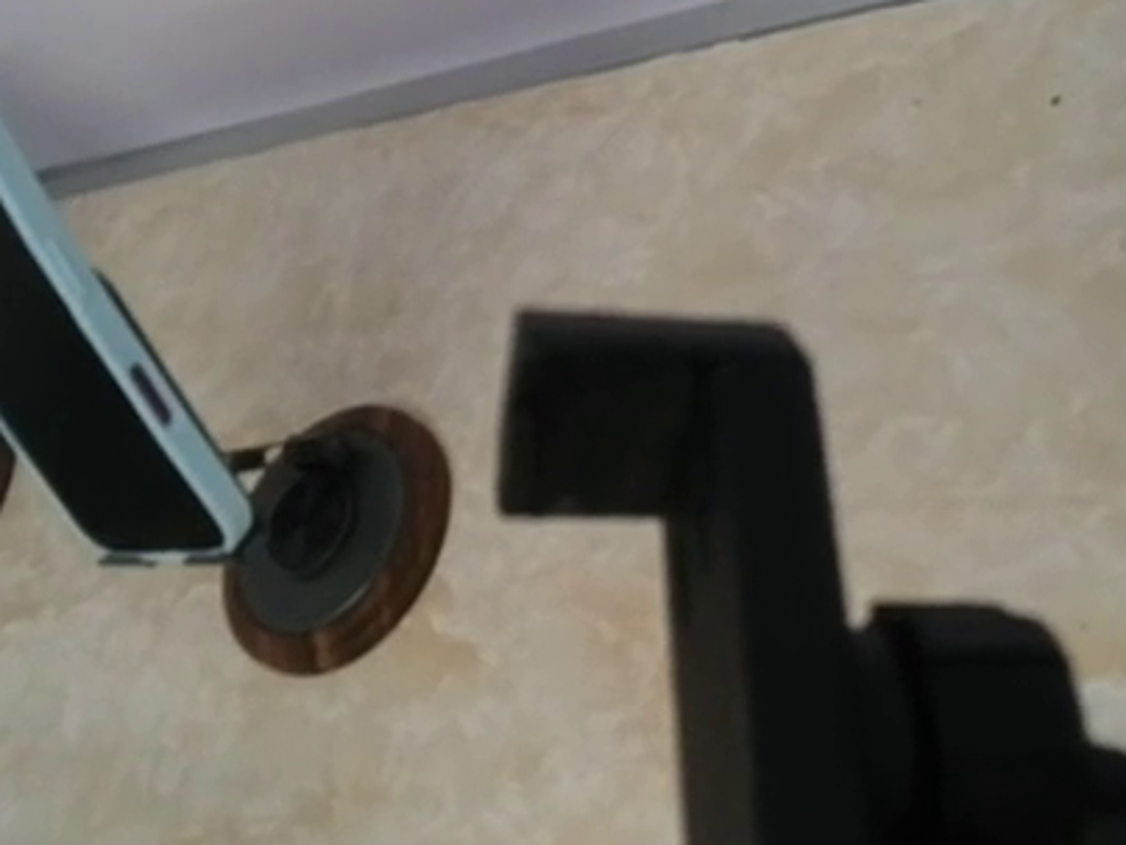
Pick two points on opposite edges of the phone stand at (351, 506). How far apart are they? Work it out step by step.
True span: about 9.1 cm
Endpoints: (286, 671), (390, 409)
Span in the image = sqrt((390 - 286)^2 + (671 - 409)^2) = 282 px
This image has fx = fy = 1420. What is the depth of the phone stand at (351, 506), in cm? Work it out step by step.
Distance from the camera = focal length * true span / span in the image = 1420 * 9.1 / 282 = 45.8 cm
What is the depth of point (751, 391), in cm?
11.2
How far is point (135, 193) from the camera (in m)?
0.669
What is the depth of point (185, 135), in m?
0.702
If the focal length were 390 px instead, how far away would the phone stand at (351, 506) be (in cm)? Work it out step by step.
Distance from the camera = focal length * true span / span in the image = 390 * 9.1 / 282 = 12.6 cm
